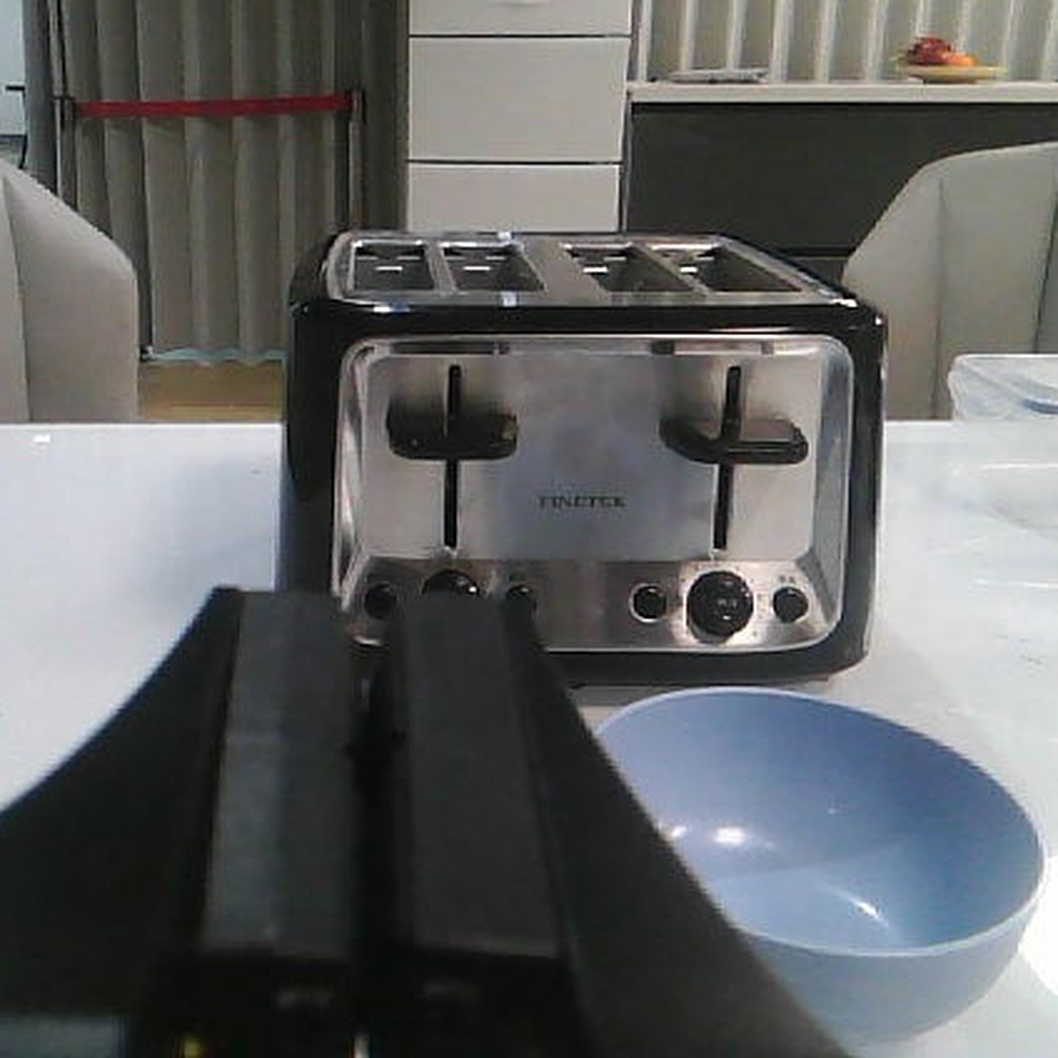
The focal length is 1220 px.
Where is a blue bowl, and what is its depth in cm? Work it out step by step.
Pixel: (877, 869)
Edge pixels: (727, 690), (984, 992)
Size in the image = sqrt((984 - 727)**2 + (992 - 690)**2) = 397 px
Actual size ~ 12.8 cm
Depth = focal length * actual size / size in the image = 1220 * 12.8 / 397 = 39.3 cm
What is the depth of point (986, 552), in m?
0.708
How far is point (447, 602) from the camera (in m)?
0.113
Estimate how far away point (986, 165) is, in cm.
168.6
